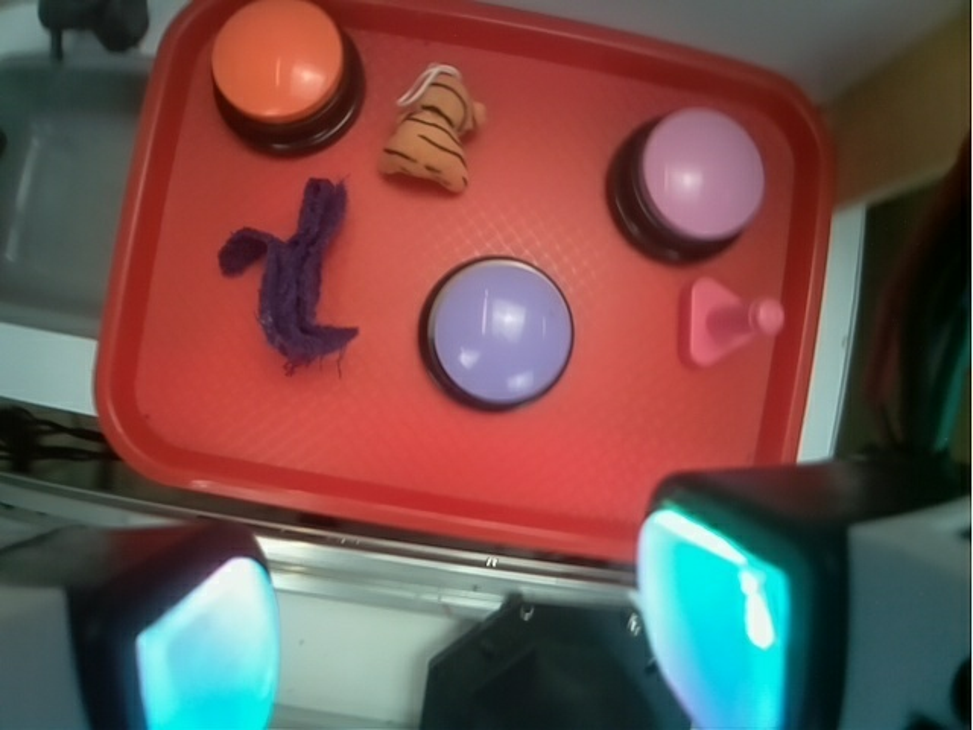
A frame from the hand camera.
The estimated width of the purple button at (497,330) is 7.7cm.
